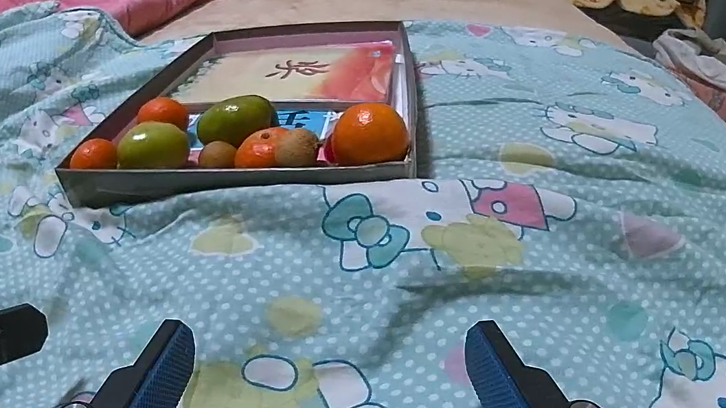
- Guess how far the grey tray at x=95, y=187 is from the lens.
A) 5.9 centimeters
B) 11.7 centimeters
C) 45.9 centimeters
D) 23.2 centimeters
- D
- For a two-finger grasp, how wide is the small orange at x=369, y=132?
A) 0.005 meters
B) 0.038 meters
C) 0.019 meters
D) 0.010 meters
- B
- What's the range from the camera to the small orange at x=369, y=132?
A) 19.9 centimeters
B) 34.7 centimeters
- A
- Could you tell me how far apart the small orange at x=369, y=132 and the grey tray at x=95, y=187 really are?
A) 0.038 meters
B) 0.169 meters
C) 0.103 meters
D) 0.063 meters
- B
